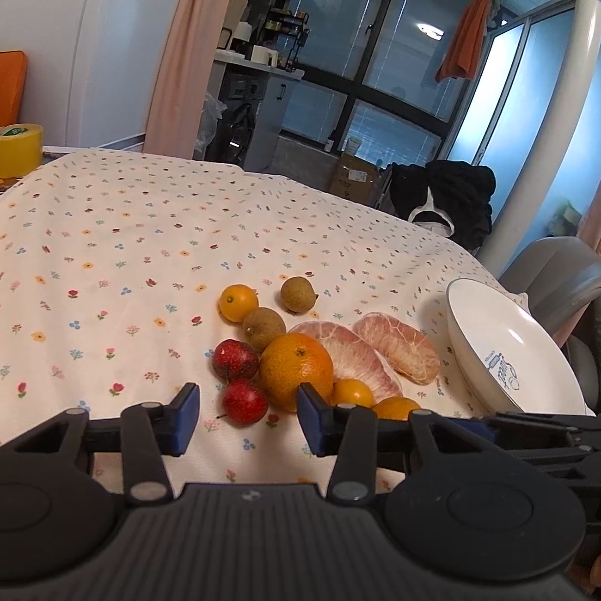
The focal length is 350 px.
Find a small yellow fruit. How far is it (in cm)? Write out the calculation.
Location: (236, 301)
Endpoints: (223, 315), (251, 288)
Size in pixels = sqrt((251 - 223)^2 + (315 - 288)^2) = 39 px
Actual size: about 2.5 cm
Depth = focal length * actual size / size in pixels = 350 * 2.5 / 39 = 22.4 cm
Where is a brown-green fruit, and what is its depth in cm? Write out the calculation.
Location: (298, 297)
Endpoints: (288, 279), (306, 311)
Size in pixels = sqrt((306 - 288)^2 + (311 - 279)^2) = 37 px
Actual size: about 2.7 cm
Depth = focal length * actual size / size in pixels = 350 * 2.7 / 37 = 25.5 cm
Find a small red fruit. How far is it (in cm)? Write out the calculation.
Location: (234, 358)
Endpoints: (212, 360), (258, 360)
Size in pixels = 258 - 212 = 46 px
Actual size: about 2.4 cm
Depth = focal length * actual size / size in pixels = 350 * 2.4 / 46 = 18.3 cm
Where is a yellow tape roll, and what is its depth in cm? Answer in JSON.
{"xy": [13, 149], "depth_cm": 29.5}
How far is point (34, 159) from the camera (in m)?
0.33
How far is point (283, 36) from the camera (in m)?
2.06
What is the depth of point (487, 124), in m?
1.38
